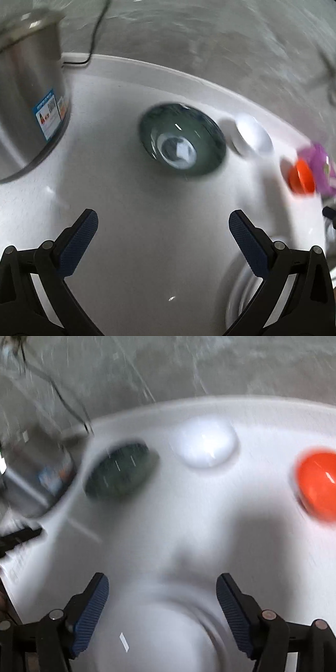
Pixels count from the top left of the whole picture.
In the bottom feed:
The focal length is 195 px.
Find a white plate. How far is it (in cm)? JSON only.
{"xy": [157, 661], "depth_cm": 19.6}
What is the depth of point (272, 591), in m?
0.183
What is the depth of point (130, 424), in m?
0.464
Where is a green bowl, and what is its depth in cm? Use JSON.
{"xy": [119, 473], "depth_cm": 39.7}
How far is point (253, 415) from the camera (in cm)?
28.9
